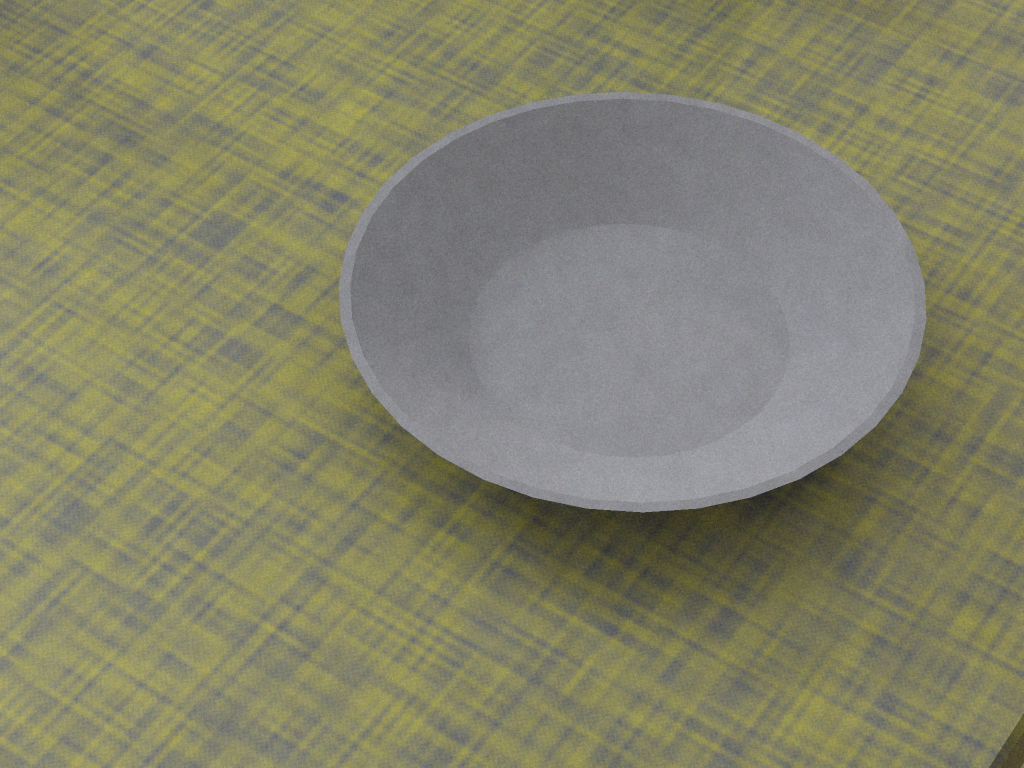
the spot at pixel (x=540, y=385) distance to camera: 0.594 metres
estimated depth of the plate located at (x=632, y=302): 0.615 metres
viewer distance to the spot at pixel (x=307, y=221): 0.642 metres
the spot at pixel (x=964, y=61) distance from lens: 0.689 metres
